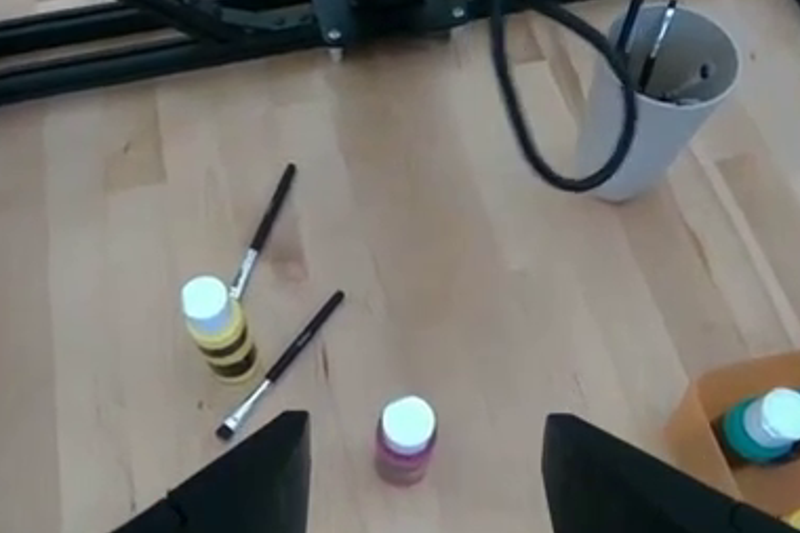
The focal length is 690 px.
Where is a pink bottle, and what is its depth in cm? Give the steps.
Position in the image: (407, 426)
Edges: (377, 438), (433, 443)
Size in pixels = √((433 − 377)² + (443 − 438)²) = 56 px
Physical size ≈ 3.0 cm
Depth = focal length × physical size ÷ size in pixels = 690 × 3.0 ÷ 56 = 37.0 cm
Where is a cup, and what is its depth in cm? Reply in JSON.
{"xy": [660, 129], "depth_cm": 42.8}
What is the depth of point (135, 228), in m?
0.517
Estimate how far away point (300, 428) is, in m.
0.098
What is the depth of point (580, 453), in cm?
9.0
